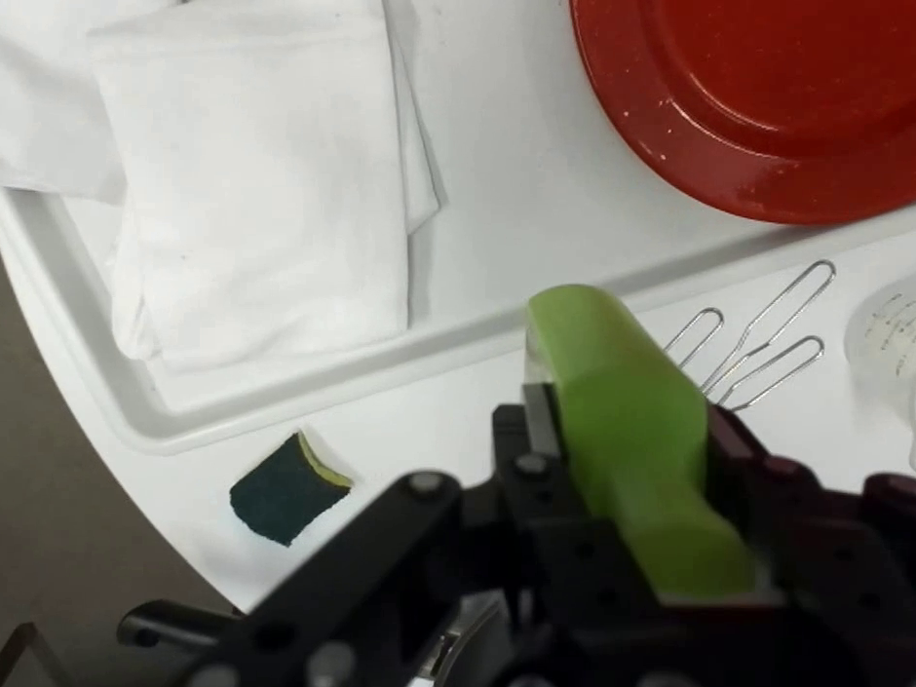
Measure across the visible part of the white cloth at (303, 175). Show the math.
Actual span ≈ 15.2 cm
Edge pixels: (127, 190), (424, 165)
Span in pixels = sqrt((424 - 127)^2 + (190 - 165)^2) = 298 px
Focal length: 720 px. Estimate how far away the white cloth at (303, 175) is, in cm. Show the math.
Distance = focal length * actual span / span in pixels = 720 * 15.2 / 298 = 36.7 cm
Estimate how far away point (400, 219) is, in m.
0.38
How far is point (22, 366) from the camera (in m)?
1.26
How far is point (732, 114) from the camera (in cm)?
36.8
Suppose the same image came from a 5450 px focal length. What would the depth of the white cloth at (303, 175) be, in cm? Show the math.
Distance = focal length * actual span / span in pixels = 5450 * 15.2 / 298 = 278.0 cm
